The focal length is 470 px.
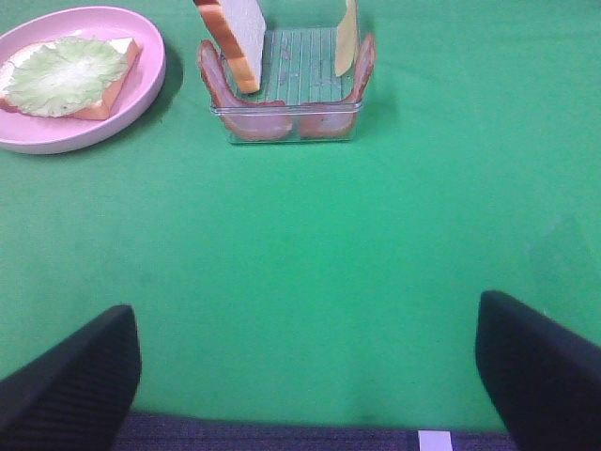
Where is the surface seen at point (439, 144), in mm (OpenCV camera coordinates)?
(125, -58, 423)

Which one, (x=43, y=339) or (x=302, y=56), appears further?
(x=302, y=56)

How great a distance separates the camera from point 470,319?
13.07 inches

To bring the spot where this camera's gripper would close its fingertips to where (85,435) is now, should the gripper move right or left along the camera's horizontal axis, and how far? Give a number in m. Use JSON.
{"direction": "left", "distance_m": 0.042}

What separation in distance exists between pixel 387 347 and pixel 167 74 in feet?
1.181

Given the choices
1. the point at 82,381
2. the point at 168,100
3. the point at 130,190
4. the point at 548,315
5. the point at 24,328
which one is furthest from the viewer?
the point at 168,100

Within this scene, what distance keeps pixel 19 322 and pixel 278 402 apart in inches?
8.16

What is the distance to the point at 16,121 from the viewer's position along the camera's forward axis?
0.467 metres

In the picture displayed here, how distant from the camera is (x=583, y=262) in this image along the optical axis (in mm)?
350

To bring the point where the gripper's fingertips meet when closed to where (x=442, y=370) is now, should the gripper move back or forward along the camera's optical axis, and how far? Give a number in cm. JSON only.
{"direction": "forward", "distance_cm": 19.4}

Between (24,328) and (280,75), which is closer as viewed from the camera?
(24,328)

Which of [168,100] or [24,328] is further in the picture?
[168,100]

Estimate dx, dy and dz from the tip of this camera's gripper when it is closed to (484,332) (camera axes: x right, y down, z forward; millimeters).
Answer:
(45, -1, -4)

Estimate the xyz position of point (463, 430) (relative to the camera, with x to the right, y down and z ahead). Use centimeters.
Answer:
(10.1, 13.7, 29.3)

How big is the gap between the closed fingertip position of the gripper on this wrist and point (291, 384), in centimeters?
21.5

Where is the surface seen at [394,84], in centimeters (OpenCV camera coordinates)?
(9.4, -12.4, 47.1)

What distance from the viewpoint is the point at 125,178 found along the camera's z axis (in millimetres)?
428

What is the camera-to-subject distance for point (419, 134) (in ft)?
1.416

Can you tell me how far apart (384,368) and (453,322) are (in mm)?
59

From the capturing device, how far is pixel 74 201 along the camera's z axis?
0.418 meters

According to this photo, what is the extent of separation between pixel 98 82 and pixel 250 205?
0.205m

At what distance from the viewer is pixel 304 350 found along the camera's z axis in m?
0.329

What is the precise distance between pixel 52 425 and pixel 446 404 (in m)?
0.274

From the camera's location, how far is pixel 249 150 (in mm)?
436

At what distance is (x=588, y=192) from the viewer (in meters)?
0.383

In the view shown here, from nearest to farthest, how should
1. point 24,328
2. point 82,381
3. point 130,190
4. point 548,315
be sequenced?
point 82,381 → point 548,315 → point 24,328 → point 130,190

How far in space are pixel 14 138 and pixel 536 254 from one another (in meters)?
0.469
